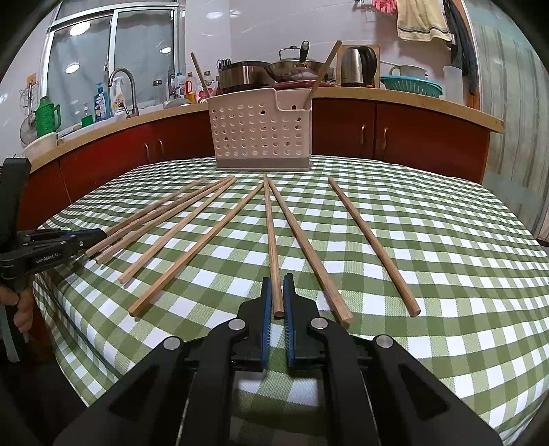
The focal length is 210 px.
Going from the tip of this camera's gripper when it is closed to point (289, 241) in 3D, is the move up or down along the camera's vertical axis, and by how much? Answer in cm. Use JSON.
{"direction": "up", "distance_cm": 2.8}

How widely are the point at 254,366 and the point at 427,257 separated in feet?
0.53

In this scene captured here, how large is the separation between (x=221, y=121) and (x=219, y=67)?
3.707ft

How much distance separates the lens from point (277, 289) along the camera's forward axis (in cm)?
12.5

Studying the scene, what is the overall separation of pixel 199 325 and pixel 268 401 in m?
0.06

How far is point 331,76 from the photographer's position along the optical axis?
0.94 m

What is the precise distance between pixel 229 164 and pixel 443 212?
36.2cm

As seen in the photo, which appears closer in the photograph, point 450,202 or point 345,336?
point 345,336

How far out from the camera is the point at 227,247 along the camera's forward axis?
17.2 cm

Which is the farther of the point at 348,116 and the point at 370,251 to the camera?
the point at 348,116

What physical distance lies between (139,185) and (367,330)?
0.47 metres

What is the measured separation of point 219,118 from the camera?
1.087 feet

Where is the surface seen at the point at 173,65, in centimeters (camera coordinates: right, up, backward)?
(-80.6, 130.3, -111.3)

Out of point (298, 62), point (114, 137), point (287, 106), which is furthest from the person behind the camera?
point (298, 62)

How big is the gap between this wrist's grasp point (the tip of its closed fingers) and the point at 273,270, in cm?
1.6

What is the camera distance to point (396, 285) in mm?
121

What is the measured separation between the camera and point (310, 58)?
0.98m

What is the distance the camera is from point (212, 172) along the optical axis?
15.03 inches

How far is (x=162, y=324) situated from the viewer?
108mm

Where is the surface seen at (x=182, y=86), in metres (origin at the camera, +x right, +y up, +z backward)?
(-0.609, 0.943, -1.031)

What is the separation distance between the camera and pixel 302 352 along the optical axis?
6.4 centimetres

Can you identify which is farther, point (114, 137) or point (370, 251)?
point (114, 137)

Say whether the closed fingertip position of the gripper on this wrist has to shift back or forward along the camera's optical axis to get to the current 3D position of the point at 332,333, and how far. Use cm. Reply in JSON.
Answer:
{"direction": "back", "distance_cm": 6.0}

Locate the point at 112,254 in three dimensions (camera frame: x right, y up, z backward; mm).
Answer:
(-169, -24, -168)

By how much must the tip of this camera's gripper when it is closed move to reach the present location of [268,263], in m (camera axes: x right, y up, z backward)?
(-0.007, 0.013, -0.024)

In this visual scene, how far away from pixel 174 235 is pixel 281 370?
16.1 cm

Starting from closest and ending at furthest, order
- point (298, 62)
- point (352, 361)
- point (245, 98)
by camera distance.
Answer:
1. point (352, 361)
2. point (245, 98)
3. point (298, 62)
